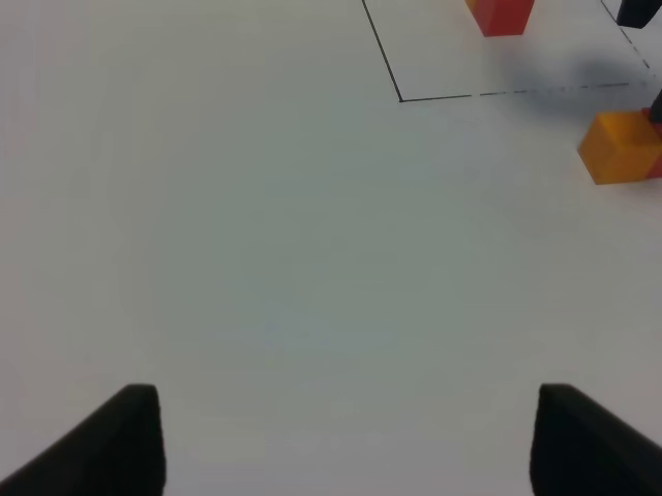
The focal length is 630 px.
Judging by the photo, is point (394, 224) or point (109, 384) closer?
point (109, 384)

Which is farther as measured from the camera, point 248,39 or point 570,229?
point 248,39

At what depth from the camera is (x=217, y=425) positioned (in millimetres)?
333

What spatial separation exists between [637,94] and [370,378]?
357 millimetres

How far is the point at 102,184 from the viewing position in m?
0.435

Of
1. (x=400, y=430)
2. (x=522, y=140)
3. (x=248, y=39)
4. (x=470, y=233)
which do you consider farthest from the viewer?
(x=248, y=39)

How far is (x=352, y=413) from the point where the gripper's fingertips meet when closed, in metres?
0.226

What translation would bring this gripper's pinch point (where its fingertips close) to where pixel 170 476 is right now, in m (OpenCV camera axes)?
(-0.086, 0.082, 0.192)

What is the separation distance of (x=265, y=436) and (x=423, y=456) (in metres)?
0.084

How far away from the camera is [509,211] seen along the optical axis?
0.443m

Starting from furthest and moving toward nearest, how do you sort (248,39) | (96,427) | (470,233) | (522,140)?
1. (248,39)
2. (522,140)
3. (470,233)
4. (96,427)

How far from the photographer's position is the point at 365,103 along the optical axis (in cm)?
50.6

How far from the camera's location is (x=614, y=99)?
0.526 m

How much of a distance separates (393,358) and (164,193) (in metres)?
0.195

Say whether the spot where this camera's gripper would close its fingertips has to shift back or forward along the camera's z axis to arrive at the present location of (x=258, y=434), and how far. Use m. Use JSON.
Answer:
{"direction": "forward", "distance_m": 0.208}

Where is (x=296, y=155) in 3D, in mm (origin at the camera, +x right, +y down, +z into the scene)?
(-30, -72, 465)

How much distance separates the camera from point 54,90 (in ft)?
1.611

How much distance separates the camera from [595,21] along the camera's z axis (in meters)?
0.595

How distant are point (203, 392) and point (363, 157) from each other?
213 mm

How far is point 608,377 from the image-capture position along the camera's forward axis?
1.200 ft

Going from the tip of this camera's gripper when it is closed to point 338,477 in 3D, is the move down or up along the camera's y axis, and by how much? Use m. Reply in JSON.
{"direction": "down", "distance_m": 0.085}

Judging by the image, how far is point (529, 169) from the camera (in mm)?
469

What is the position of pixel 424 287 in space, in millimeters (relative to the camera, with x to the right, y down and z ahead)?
(56, 23, 397)

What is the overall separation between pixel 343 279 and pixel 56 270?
6.97 inches

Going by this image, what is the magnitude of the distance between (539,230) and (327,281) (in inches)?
6.03

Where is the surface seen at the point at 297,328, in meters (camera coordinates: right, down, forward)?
(-0.023, 0.045, 0.373)
